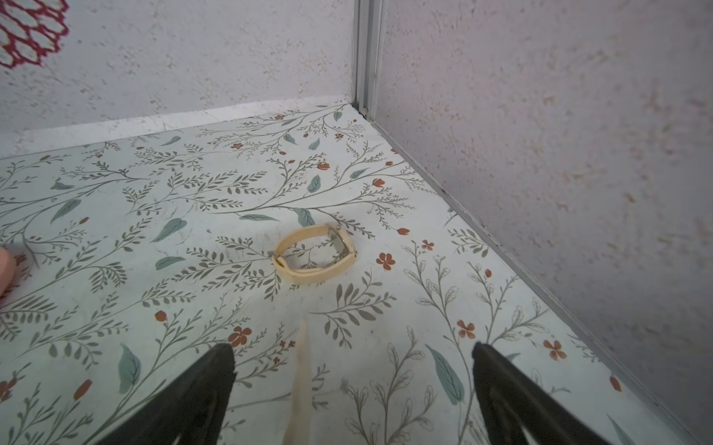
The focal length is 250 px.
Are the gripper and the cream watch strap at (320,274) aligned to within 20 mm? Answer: nope
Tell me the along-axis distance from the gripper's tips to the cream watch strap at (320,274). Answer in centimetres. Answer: 9.3 cm
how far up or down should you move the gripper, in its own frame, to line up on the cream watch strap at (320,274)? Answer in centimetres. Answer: down 3.7 cm
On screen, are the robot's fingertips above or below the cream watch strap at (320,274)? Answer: below
